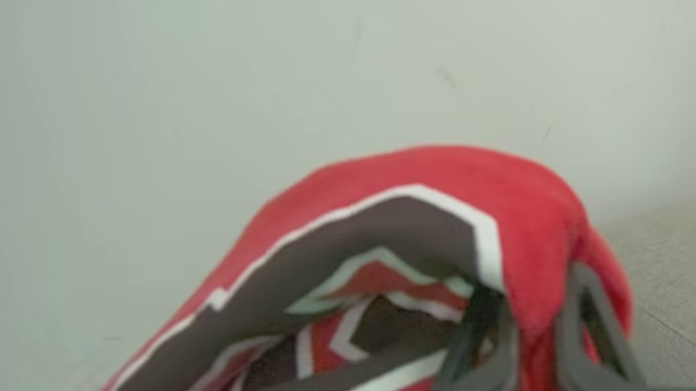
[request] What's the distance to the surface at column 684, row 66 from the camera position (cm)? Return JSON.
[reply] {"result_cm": 88.1}
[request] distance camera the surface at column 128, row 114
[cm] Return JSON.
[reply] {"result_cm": 61.7}
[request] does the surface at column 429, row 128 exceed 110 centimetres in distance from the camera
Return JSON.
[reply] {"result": false}
